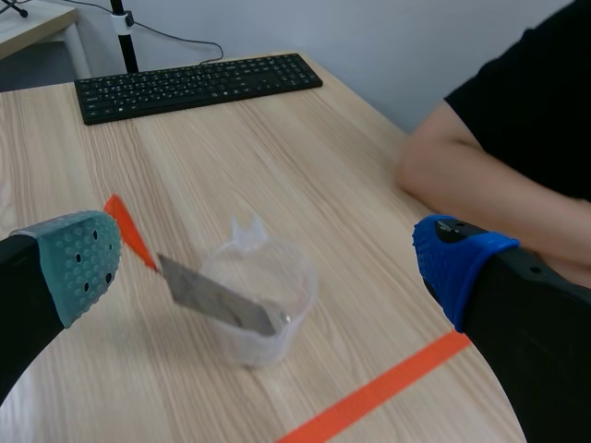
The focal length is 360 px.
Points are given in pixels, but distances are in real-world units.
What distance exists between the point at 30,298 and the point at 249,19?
0.831 metres

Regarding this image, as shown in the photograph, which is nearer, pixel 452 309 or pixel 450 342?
pixel 452 309

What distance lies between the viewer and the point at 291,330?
34.4 centimetres

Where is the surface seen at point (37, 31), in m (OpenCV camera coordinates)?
(-0.561, -0.400, 0.758)

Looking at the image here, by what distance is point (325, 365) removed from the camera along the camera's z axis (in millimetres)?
334

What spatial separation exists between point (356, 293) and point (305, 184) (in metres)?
0.180

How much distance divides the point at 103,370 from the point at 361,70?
29.07 inches

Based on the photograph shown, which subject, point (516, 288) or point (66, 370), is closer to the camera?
point (516, 288)

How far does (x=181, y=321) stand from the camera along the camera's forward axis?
0.350 m

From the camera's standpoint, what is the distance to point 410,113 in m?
0.840

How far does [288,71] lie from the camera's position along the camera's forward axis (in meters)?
0.699

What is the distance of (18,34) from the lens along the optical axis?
28.28 inches

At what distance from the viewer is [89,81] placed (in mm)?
592

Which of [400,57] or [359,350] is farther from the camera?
[400,57]

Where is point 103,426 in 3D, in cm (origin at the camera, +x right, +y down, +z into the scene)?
(-15.7, 16.5, 28.4)

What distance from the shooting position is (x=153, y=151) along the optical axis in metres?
0.519

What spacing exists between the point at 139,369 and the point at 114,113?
405mm

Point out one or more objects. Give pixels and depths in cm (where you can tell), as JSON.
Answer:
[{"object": "black keyboard", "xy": [199, 83], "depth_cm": 63.2}, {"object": "metal spatula", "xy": [220, 299]}, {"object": "clear plastic cup", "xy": [253, 347]}]
